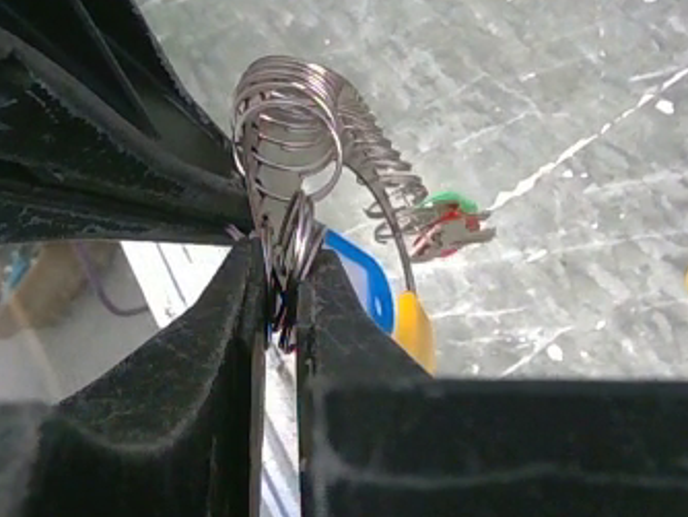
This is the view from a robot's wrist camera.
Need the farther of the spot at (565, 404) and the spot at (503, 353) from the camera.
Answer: Looks like the spot at (503, 353).
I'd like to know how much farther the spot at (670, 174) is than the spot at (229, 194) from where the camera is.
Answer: 27.0 cm, approximately.
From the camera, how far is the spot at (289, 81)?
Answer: I'd estimate 17.3 cm.
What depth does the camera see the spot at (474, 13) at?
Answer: 46.3 cm from the camera.
